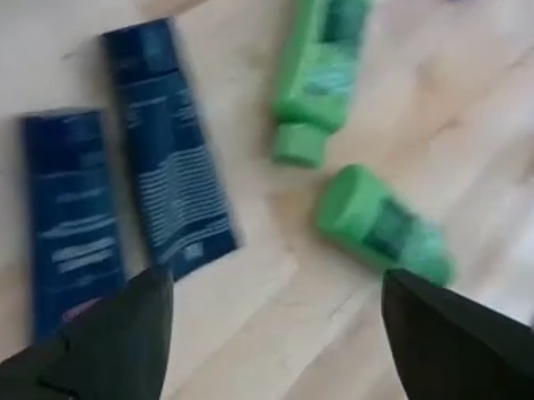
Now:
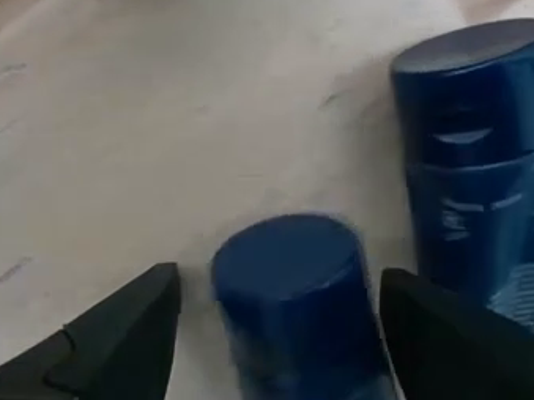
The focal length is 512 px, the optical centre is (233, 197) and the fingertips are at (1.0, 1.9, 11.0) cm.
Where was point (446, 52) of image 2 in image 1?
[125, 30]
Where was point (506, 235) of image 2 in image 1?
[161, 125]
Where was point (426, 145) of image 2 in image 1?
[117, 72]
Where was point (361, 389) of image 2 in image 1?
[101, 188]
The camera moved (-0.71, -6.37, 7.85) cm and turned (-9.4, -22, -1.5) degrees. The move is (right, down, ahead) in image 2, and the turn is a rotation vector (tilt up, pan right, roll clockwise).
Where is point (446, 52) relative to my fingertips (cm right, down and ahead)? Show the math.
In image 1: (125, 30)
Lens distortion: small
Without the rotation = (125, 30) rotated by (9.4, 22, 1.5) degrees = (330, -69)
Shift in y = -69 - 52 = -121 px
Pixels from centre = -69 - 197 = -266 px
Depth = (focal length * move down - pixels from centre * move ahead) / shift = (512 * (-6.37) - (-266) * 7.85) / (-121) = (-3261.44 - (-2088.1)) / (-121) = -1173.34 / (-121) = 9.7 cm
Right of the camera = (x - centre x) * depth / focal length = (446 - 233) * 9.7 / 512 = 4.0 cm
Down from the camera = (y - centre y) * depth / focal length = (52 - 197) * 9.7 / 512 = -2.7 cm
Offset = (right, down, depth) - fingertips = (4.0, -2.7, 9.7) - (1.0, 1.9, 11.0) = (3.0, -4.6, -1.3) cm
Would the fingertips close on that exact spot? no
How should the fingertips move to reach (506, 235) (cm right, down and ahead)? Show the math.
In image 1: (161, 125)
Lens distortion: small
Without the rotation = (161, 125) rotated by (9.4, 22, 1.5) degrees = (365, 34)
Shift in y = 34 - 235 = -201 px
Pixels from centre = 34 - 197 = -163 px
Depth = (focal length * move down - pixels from centre * move ahead) / shift = (512 * (-6.37) - (-163) * 7.85) / (-201) = (-3261.44 - (-1279.55)) / (-201) = -1981.89 / (-201) = 9.9 cm
Right of the camera = (x - centre x) * depth / focal length = (506 - 233) * 9.9 / 512 = 5.3 cm
Down from the camera = (y - centre y) * depth / focal length = (235 - 197) * 9.9 / 512 = 0.7 cm
Offset = (right, down, depth) - fingertips = (5.3, 0.7, 9.9) - (1.0, 1.9, 11.0) = (4.3, -1.2, -1.1) cm
Would the fingertips close on that exact spot? maybe
